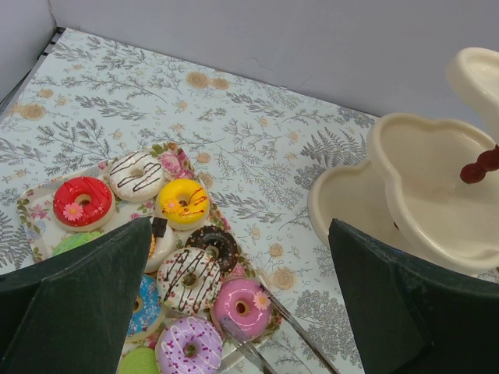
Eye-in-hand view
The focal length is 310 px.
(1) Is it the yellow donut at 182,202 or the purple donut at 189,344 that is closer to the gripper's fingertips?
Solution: The purple donut.
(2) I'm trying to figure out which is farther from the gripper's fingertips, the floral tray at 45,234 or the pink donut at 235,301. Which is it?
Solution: The floral tray.
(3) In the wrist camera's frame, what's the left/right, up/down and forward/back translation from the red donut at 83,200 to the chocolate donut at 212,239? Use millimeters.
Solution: Right 157 mm, down 47 mm, back 0 mm.
